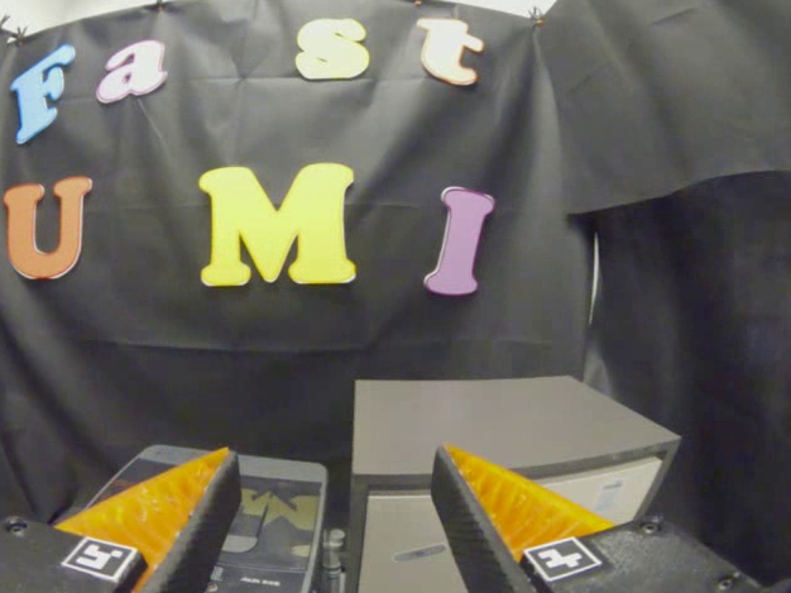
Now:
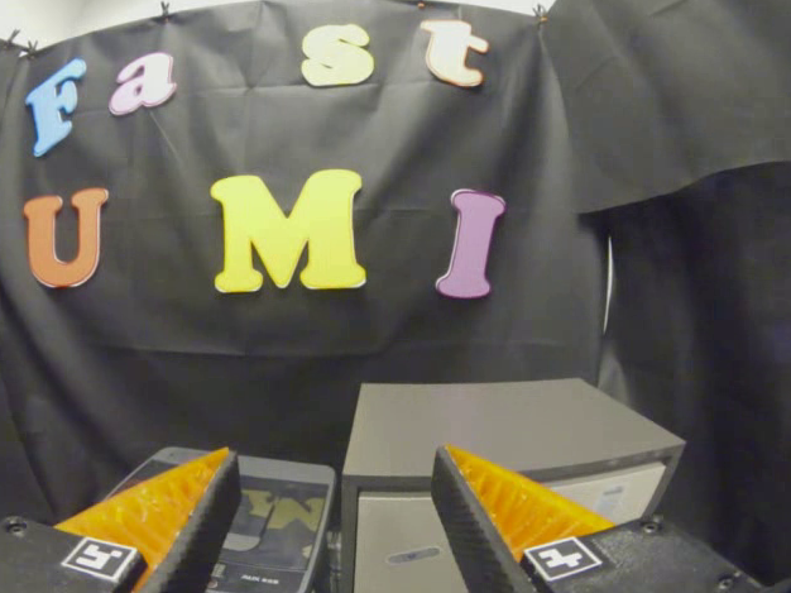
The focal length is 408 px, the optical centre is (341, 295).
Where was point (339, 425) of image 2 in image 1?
[328, 422]
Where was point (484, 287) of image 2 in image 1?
[472, 285]
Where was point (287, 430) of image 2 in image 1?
[271, 427]
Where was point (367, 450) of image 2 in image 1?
[368, 449]
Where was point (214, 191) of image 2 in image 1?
[202, 183]
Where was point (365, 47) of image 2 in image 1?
[361, 42]
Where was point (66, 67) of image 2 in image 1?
[54, 53]
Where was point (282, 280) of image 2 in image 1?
[270, 274]
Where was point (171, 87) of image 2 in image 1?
[161, 76]
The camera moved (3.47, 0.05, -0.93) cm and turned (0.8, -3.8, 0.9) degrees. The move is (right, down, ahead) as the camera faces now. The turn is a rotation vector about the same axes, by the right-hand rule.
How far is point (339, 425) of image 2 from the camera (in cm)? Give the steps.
In image 1: (328, 422)
Lens distortion: too large to triangulate
Depth ≈ 99.9 cm
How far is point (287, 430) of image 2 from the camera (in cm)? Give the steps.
In image 1: (271, 427)
Lens distortion: too large to triangulate
Depth ≈ 100.9 cm
